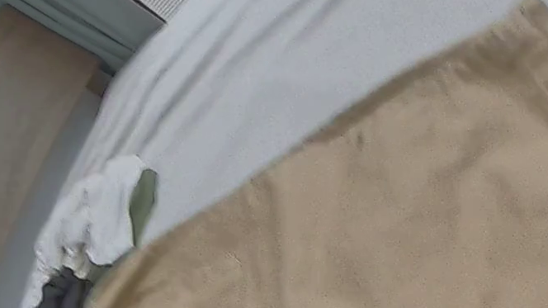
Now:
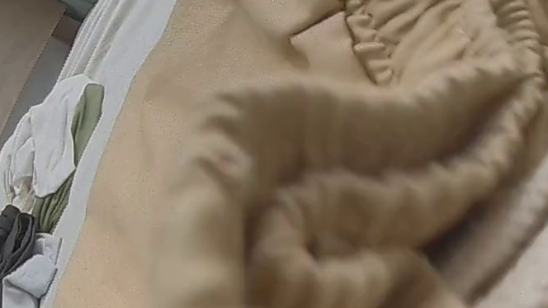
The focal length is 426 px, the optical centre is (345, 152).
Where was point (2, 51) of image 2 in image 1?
[39, 98]
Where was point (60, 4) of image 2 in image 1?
[95, 57]
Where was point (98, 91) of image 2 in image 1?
[153, 176]
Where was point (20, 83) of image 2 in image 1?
[54, 131]
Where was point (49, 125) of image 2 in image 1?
[105, 201]
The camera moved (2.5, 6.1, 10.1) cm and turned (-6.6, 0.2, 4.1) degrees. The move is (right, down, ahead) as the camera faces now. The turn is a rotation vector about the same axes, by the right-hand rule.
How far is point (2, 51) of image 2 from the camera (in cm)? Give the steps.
Match in image 1: (39, 98)
Lens distortion: too large to triangulate
Depth by eye ~ 98.0 cm
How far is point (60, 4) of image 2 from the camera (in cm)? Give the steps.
Match in image 1: (95, 57)
Lens distortion: too large to triangulate
Depth by eye ~ 118.1 cm
